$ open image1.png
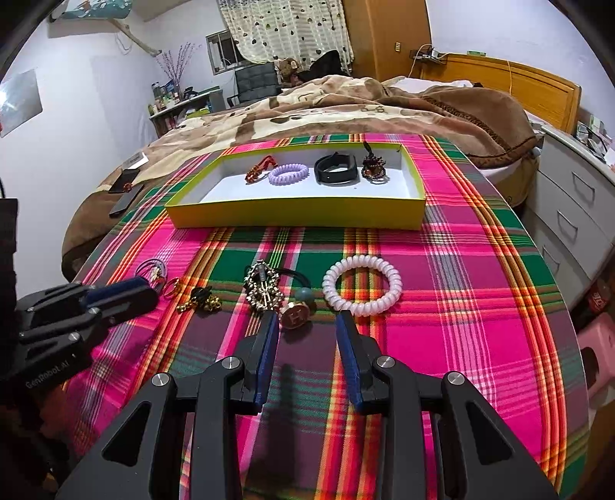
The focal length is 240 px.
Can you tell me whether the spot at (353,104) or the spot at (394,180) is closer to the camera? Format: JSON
{"value": "spot at (394,180)"}
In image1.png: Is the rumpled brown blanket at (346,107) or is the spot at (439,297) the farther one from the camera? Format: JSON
{"value": "rumpled brown blanket at (346,107)"}
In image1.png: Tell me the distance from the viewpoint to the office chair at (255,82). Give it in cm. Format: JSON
{"value_cm": 196.3}
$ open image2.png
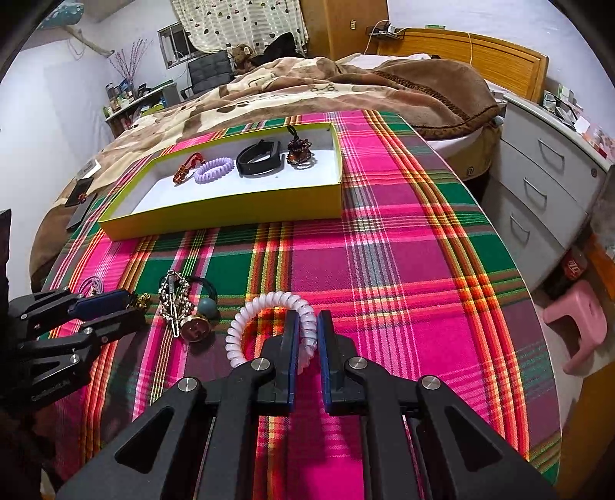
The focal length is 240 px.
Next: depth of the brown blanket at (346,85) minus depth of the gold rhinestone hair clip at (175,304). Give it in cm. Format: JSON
{"value_cm": 61.3}
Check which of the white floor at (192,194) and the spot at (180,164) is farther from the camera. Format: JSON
{"value": "spot at (180,164)"}
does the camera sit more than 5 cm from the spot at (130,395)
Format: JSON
{"value": true}
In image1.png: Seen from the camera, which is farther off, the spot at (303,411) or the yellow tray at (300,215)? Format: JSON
{"value": "yellow tray at (300,215)"}
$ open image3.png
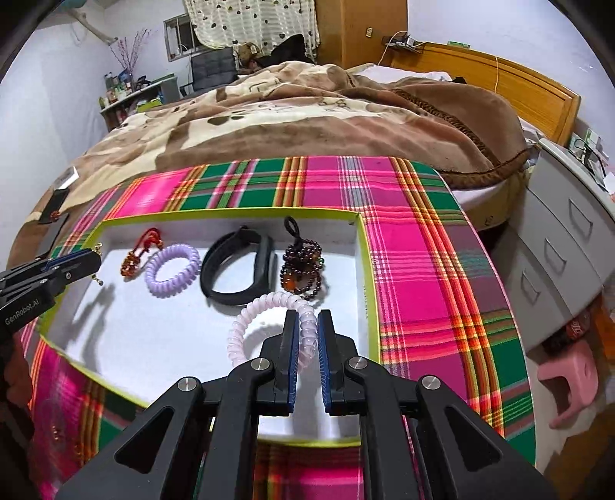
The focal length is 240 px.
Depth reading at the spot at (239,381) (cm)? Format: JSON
{"value_cm": 6.9}
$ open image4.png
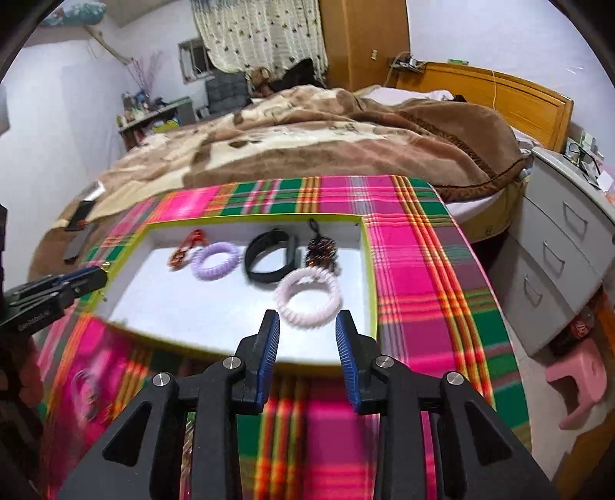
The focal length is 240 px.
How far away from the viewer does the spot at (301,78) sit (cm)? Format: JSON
{"value_cm": 188.3}
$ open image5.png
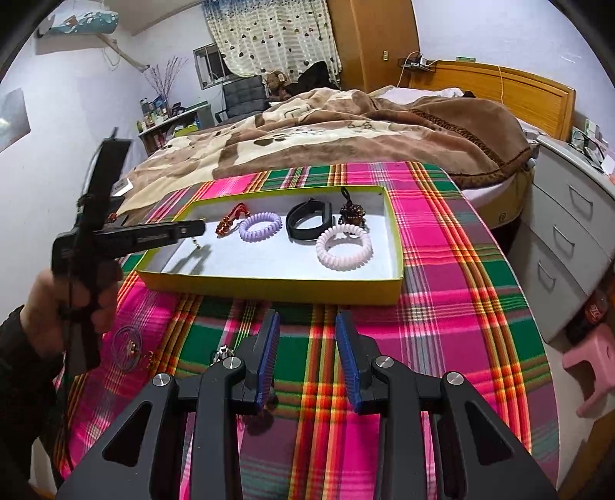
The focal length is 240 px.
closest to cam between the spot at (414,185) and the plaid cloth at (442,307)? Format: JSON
{"value": "plaid cloth at (442,307)"}
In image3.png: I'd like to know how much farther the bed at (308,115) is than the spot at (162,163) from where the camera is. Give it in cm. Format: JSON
{"value_cm": 11.3}
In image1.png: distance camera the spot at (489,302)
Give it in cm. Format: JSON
{"value_cm": 13.4}
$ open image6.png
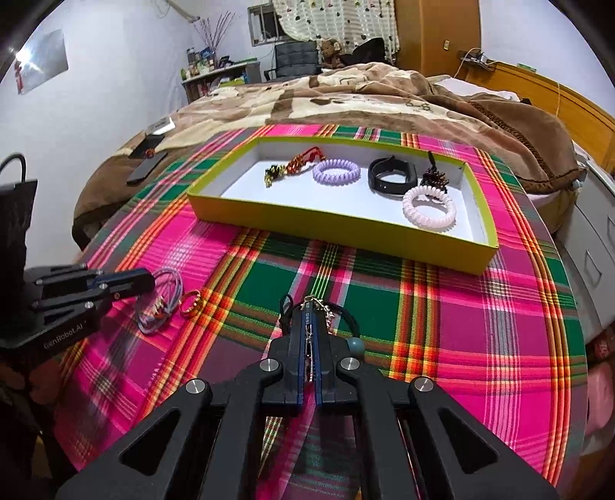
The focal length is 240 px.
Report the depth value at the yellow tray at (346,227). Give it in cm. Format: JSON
{"value_cm": 17.2}
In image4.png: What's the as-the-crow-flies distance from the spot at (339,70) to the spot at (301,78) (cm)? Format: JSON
{"value_cm": 48.9}
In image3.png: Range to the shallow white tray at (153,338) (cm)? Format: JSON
{"value_cm": 14.2}
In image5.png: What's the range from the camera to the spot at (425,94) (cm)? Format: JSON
{"value_cm": 106.5}
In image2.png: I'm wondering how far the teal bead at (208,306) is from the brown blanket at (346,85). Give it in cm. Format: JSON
{"value_cm": 98.4}
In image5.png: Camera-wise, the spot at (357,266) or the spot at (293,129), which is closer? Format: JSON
{"value": "spot at (357,266)"}
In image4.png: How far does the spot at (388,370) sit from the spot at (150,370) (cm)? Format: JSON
{"value_cm": 19.6}
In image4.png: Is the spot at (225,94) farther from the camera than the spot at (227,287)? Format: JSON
{"value": true}
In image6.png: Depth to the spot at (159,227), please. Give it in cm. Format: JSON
{"value_cm": 23.4}
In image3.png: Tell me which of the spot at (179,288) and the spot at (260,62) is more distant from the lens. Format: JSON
{"value": "spot at (260,62)"}
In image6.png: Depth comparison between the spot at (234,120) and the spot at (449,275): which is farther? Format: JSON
{"value": "spot at (234,120)"}
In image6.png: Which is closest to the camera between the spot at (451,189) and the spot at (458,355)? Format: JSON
{"value": "spot at (458,355)"}
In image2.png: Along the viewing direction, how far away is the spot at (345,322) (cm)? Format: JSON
{"value_cm": 13.4}
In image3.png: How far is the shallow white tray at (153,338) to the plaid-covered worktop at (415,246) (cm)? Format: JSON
{"value_cm": 22.5}
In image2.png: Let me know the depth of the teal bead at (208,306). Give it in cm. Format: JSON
{"value_cm": 14.0}
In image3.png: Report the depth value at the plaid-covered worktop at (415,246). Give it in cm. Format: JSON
{"value_cm": 19.0}
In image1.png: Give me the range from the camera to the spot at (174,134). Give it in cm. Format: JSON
{"value_cm": 97.4}
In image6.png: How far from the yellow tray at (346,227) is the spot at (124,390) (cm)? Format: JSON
{"value_cm": 21.1}
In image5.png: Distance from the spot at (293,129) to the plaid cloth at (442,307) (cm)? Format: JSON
{"value_cm": 96.6}
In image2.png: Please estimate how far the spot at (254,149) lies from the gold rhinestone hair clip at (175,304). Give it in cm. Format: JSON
{"value_cm": 21.5}
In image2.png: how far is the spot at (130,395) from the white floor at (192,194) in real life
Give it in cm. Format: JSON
{"value_cm": 22.1}
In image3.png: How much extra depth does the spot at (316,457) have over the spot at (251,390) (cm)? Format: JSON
{"value_cm": 3.0}
